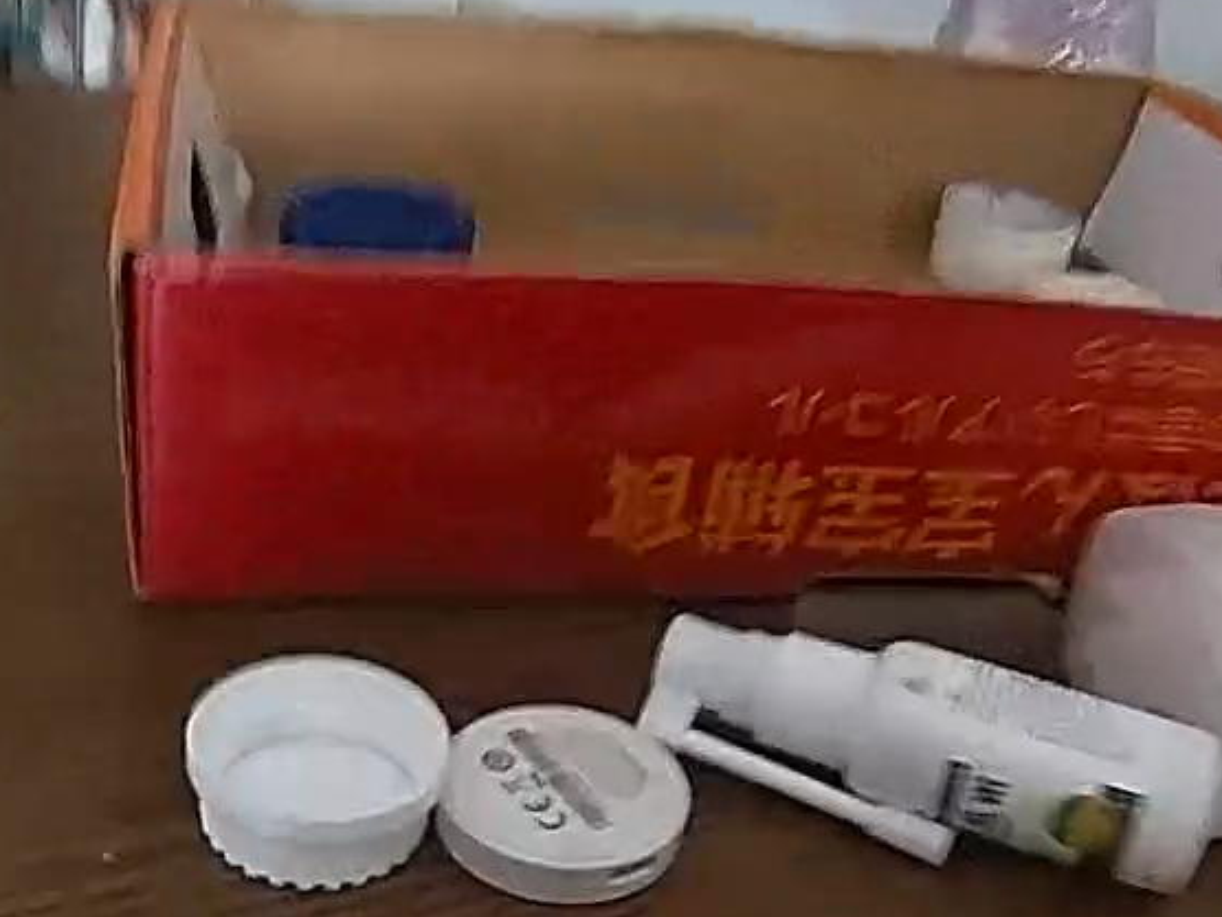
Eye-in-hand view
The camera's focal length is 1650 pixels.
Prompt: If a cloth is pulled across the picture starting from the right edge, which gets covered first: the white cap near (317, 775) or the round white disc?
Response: the round white disc

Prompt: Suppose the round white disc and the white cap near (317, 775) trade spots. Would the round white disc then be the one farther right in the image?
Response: no

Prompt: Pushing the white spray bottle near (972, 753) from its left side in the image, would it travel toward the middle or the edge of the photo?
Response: the edge

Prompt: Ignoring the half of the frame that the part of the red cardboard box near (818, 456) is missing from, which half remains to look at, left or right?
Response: right

